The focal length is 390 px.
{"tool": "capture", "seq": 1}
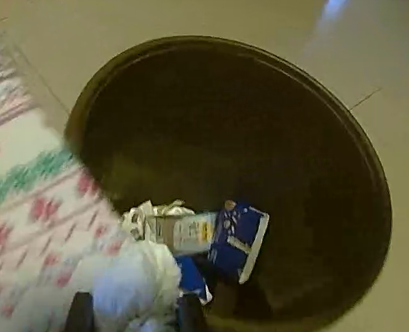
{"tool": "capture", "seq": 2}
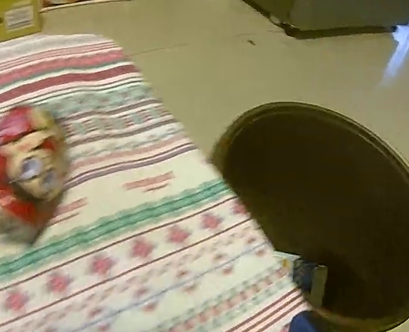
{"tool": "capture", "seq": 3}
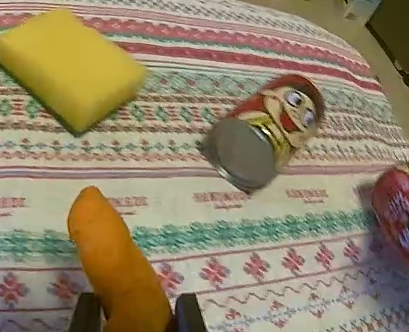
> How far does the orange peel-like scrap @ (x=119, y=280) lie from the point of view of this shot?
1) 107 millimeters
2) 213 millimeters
1)
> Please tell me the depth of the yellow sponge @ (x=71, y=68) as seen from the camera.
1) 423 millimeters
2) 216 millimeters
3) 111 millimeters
2)
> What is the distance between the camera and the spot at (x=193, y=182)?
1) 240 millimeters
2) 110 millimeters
1)
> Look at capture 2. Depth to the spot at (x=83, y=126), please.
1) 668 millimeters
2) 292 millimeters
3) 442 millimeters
2)
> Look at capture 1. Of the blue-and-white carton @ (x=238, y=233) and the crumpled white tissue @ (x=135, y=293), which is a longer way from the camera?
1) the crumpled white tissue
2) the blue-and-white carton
2)
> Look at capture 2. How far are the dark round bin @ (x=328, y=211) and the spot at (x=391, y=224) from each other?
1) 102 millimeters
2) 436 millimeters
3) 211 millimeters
1)
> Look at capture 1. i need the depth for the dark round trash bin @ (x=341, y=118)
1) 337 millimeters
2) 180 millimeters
1)
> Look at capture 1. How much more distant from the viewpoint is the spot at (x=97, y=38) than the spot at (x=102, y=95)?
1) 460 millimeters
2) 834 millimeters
1)
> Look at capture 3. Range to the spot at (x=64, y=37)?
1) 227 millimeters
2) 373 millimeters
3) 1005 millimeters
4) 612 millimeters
1)
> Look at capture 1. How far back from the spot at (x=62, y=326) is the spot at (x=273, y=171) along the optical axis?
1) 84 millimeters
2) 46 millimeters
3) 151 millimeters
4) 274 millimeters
4)
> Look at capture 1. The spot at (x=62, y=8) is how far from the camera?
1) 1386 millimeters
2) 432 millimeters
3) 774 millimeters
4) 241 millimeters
3)
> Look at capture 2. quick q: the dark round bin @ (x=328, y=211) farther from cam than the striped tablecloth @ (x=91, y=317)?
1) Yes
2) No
1)
